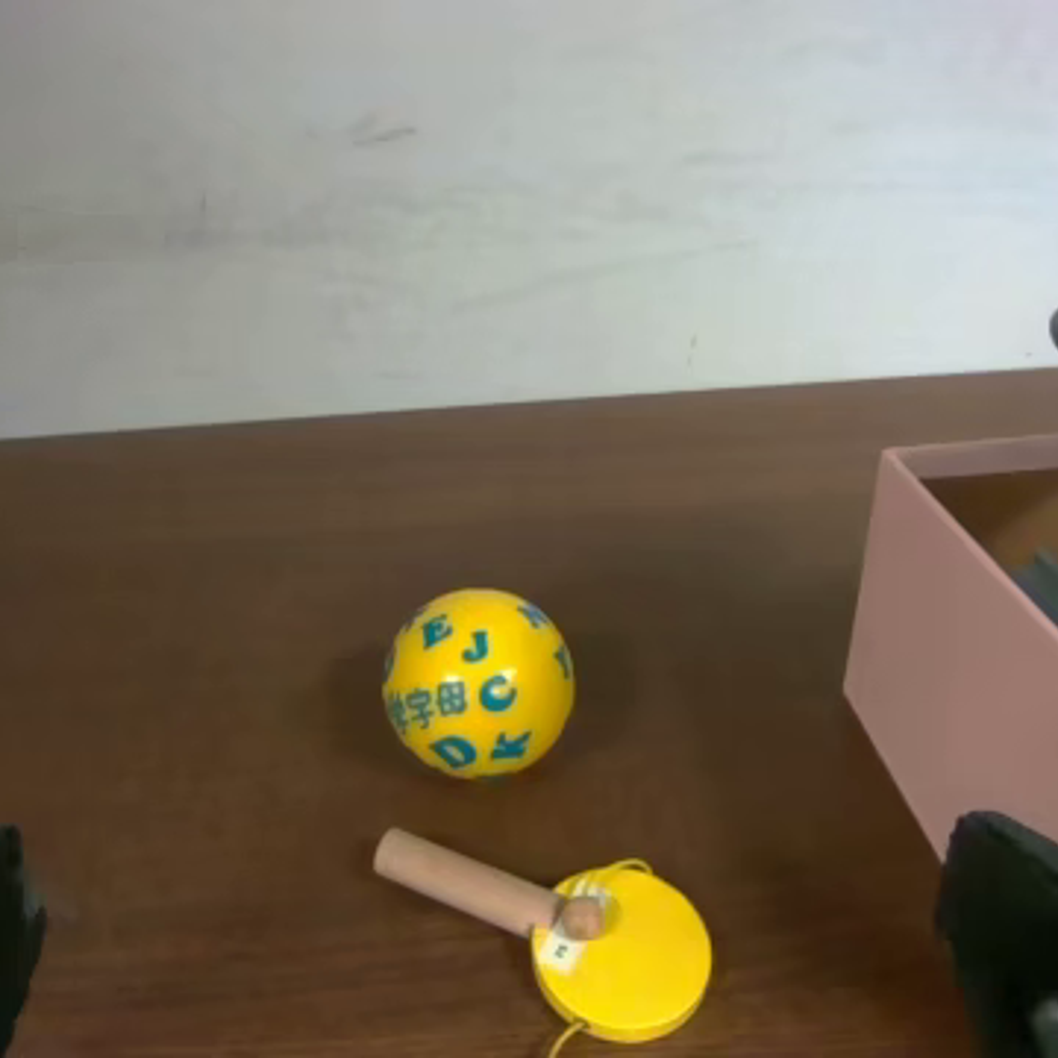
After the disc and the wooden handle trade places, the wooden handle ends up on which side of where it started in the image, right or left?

right

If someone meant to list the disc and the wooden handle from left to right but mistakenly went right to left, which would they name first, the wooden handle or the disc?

the disc

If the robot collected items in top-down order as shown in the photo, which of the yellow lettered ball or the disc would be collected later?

the disc

